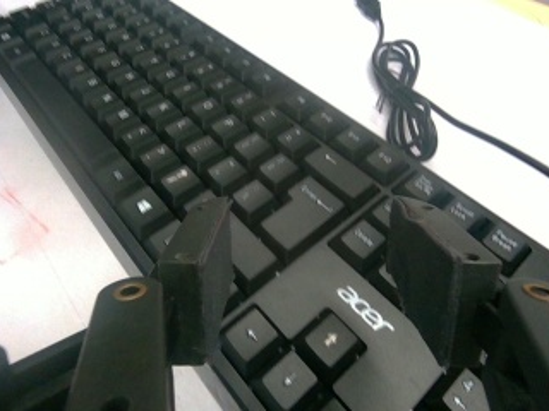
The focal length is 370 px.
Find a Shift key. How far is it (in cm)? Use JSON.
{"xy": [309, 214], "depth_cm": 15.5}
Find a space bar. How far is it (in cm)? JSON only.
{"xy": [91, 148], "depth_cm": 18.2}
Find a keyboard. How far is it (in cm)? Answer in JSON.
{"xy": [177, 124], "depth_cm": 18.8}
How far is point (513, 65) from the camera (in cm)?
27.4
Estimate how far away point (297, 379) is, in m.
0.118
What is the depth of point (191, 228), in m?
0.083
